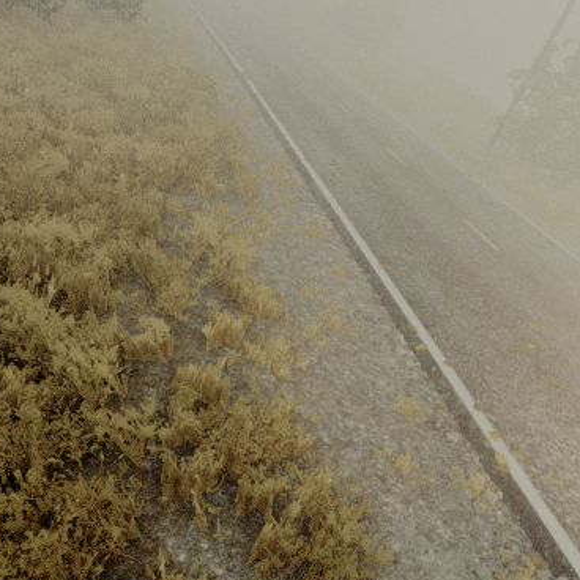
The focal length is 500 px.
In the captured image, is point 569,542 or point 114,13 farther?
point 114,13

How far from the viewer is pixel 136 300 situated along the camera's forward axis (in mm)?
5816

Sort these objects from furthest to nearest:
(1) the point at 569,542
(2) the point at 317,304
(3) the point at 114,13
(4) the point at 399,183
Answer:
(3) the point at 114,13 > (4) the point at 399,183 > (2) the point at 317,304 > (1) the point at 569,542

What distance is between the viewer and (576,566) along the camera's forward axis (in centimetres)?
400

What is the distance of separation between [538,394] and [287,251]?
417 cm

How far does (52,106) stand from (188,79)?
4.40m

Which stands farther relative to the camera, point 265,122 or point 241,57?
point 241,57

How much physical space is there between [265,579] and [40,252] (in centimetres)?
412

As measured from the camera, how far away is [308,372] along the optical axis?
5489 millimetres

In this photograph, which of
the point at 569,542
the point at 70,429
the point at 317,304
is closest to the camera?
the point at 70,429

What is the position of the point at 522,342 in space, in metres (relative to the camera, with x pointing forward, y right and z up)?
(7.25, 3.50, -0.81)

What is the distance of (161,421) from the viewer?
4.01m

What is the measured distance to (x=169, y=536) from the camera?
3472 mm

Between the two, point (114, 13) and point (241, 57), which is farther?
point (241, 57)

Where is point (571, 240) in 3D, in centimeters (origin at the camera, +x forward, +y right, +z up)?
(1499, 864, 147)

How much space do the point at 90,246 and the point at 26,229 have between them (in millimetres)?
731

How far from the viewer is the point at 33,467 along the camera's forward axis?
349cm

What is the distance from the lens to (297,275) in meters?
7.40

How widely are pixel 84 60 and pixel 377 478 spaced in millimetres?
12275

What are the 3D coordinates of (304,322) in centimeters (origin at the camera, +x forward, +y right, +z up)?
(636, 21, -44)

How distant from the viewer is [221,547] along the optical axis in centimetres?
347

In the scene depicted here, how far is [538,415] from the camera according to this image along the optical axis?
227 inches
